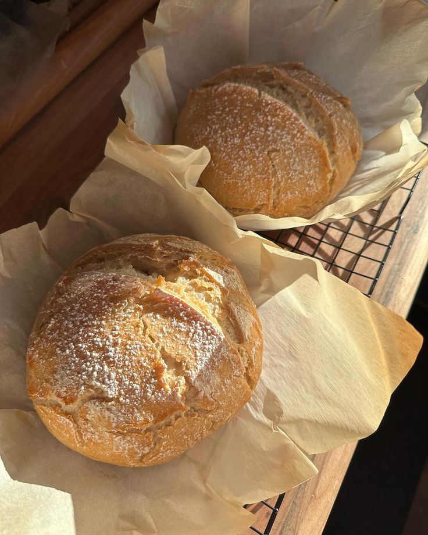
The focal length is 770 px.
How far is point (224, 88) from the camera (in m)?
0.66
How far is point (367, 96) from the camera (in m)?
0.71
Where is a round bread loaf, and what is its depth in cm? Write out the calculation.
Location: (143, 349)
Edges: (49, 430), (238, 271)
Size in the image = sqrt((238 - 49)^2 + (430 - 271)^2) = 247 px
Real size: about 17.5 cm
Distance from the camera = focal length * real size / size in the image = 770 * 17.5 / 247 = 54.6 cm
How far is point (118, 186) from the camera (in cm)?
61.5
